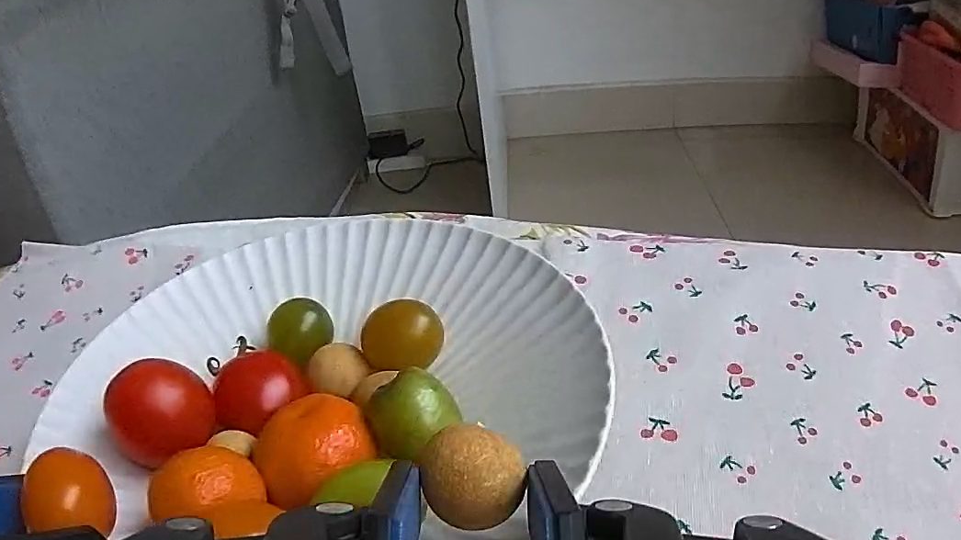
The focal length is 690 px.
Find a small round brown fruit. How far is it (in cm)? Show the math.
Location: (469, 467)
Edge pixels: (427, 442), (513, 511)
Size in the image = √((513 − 427)² + (511 − 442)²) = 110 px
Actual size ≈ 2.3 cm
Distance = focal length × actual size ÷ size in the image = 690 × 2.3 ÷ 110 = 14.4 cm
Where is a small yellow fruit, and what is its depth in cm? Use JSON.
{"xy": [337, 368], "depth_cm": 24.8}
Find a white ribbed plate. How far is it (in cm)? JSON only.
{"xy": [525, 355], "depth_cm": 24.0}
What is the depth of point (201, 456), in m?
0.19
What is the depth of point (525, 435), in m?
0.21
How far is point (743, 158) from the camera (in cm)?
113.7
